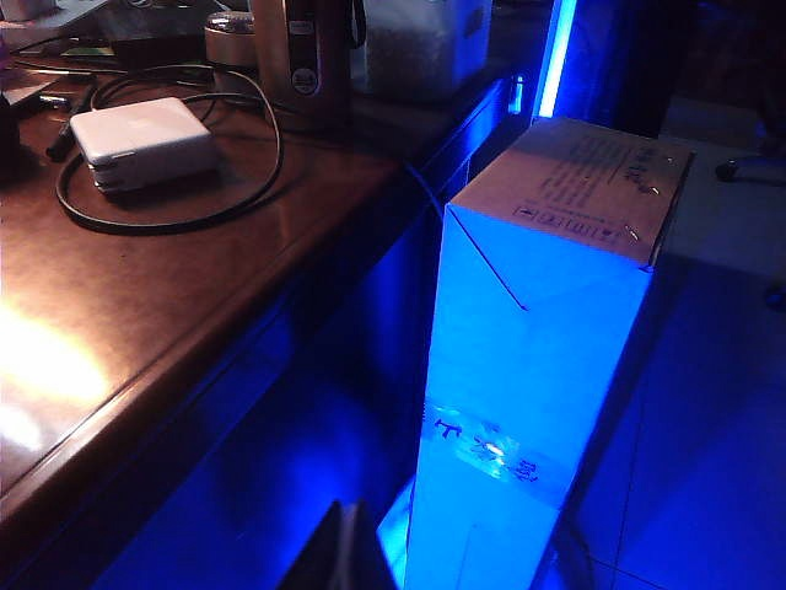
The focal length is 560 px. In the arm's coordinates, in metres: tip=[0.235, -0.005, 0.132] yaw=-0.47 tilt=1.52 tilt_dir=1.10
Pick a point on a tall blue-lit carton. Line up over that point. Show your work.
Tall blue-lit carton: at (540, 320)
Spot straight below the gripper: below the image
Error right in the image ≈ 0.087 m
Error up in the image ≈ 0.204 m
Image right, in the arm's axes = (cos(yaw), sin(yaw)) = (cos(-0.47), sin(-0.47)) = (0.892, -0.453)
Image up, in the arm's axes = (-sin(yaw), cos(yaw)) = (0.453, 0.892)
Move = error right × image right + error up × image up = 0.087 × (0.892, -0.453) + 0.204 × (0.453, 0.892) = (0.170, 0.143) m
New position = tip + move = (0.235, -0.005) + (0.170, 0.143) = (0.405, 0.138) m
Length of the move = √(0.170² + 0.143²) = 0.222 m
Lined up already (within 0.02 m)? 0.222 ≥ 0.02, so no
